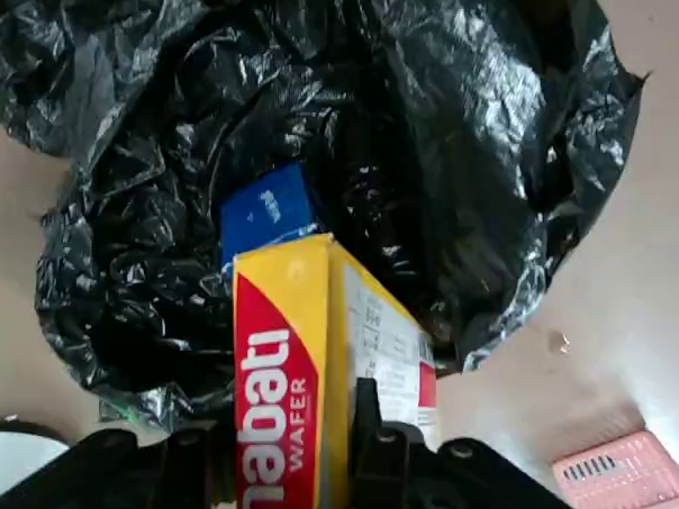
the yellow packet at pixel column 305, row 375 camera distance:
11.0 centimeters
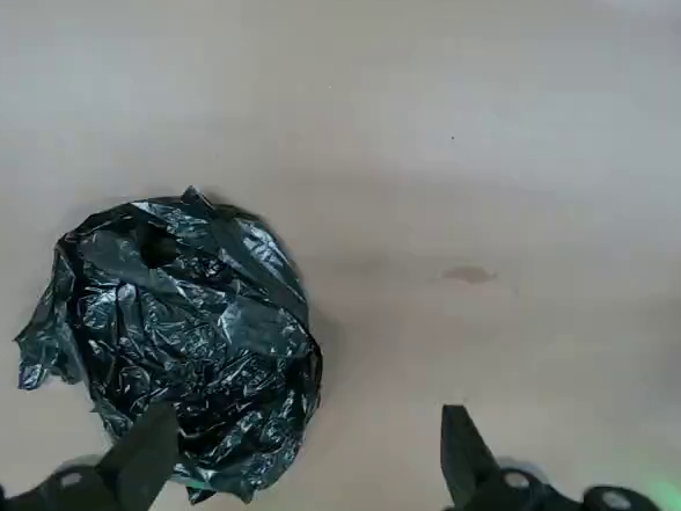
the spot at pixel column 408, row 381 camera distance:
67.3 centimeters
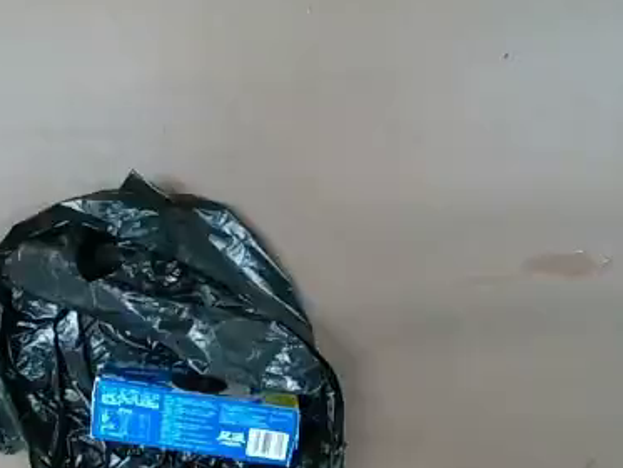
the bag at pixel column 156, row 331 camera distance:
49.4 centimeters
